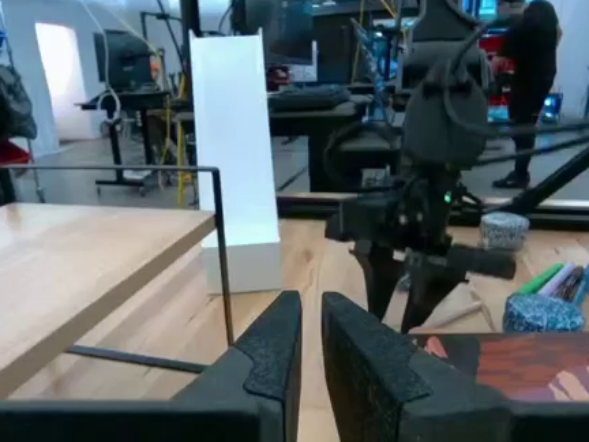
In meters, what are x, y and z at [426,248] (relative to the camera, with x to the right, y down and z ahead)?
(0.106, 0.023, 0.361)

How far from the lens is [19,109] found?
163.6cm

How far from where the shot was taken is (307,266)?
59.8 centimetres

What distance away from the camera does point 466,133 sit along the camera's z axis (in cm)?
32.2

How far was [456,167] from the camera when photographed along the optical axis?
0.334 metres

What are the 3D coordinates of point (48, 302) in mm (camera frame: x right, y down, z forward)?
(-118, 39, 204)

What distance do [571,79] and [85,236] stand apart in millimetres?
5295

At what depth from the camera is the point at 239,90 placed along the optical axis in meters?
0.578

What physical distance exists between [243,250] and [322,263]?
0.138 metres

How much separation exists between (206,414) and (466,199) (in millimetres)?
809

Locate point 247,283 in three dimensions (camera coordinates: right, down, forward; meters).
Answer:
(-0.057, 0.075, 0.529)

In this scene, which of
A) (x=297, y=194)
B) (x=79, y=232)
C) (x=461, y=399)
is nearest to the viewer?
(x=461, y=399)

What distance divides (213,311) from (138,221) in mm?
199

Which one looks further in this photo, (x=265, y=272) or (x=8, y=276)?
(x=265, y=272)

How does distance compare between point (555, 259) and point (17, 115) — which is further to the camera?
point (17, 115)

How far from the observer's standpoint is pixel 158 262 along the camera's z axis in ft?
0.849

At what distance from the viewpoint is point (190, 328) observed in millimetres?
457

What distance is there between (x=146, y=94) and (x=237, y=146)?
11.474 ft

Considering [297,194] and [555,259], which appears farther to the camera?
[297,194]

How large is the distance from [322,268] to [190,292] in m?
0.176

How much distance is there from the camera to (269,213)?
534 millimetres

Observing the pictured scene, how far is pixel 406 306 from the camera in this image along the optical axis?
40.2 centimetres

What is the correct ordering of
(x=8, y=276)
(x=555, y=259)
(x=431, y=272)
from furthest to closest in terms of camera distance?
(x=555, y=259) → (x=431, y=272) → (x=8, y=276)
